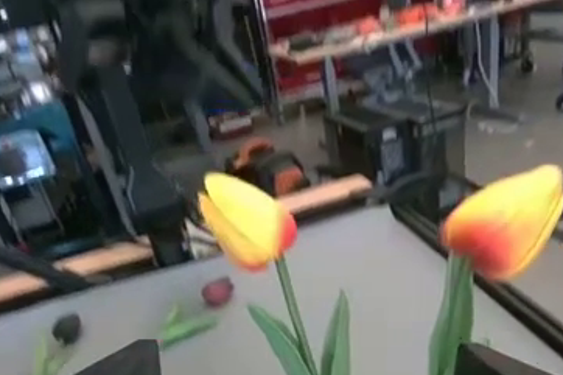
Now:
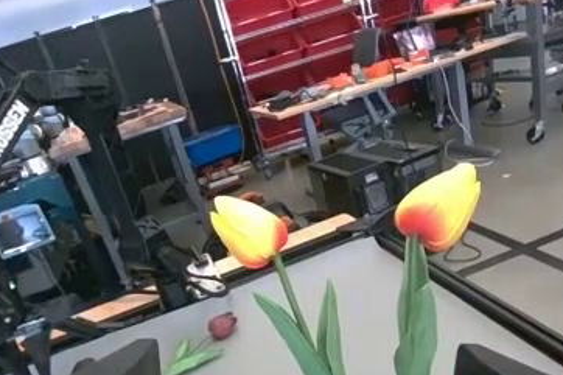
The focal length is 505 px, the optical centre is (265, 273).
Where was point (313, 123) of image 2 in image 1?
[333, 71]
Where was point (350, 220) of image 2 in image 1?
[364, 184]
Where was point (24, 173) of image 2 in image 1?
[25, 98]
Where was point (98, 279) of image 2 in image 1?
[97, 215]
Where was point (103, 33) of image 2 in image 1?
out of view
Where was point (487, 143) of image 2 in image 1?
[513, 107]
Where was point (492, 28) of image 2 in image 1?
out of view
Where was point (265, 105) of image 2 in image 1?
[284, 45]
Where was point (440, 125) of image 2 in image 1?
[466, 82]
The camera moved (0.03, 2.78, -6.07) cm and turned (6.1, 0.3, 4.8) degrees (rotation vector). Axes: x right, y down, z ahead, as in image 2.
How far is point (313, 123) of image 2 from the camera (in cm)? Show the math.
In image 1: (333, 71)
Lens distortion: small
With the camera's turn undone = (333, 71) rotated by (-6.1, -0.3, -4.8) degrees = (314, 126)
Shift in y = 126 − 123 = 3 px, too small to triangulate
Estimated depth ≈ 327.4 cm
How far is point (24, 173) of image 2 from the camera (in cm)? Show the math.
In image 1: (25, 98)
Lens distortion: small
With the camera's turn undone = (25, 98) rotated by (-6.1, -0.3, -4.8) degrees = (17, 176)
Shift in x = 17 − 24 = -7 px, too small to triangulate
Estimated depth ≈ 250.6 cm
